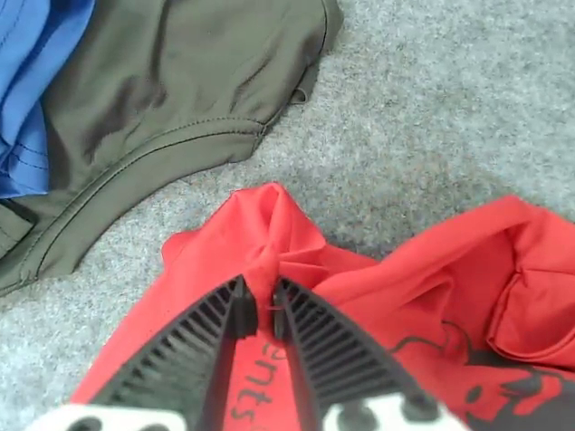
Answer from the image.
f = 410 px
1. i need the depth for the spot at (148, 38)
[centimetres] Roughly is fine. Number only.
21
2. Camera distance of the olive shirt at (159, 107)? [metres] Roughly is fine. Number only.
0.21
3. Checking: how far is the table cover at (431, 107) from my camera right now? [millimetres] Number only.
216
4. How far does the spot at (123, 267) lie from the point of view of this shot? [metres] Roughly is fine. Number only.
0.20
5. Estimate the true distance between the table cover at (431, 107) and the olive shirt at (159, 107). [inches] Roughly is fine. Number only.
5
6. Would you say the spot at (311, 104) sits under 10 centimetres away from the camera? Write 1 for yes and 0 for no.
0
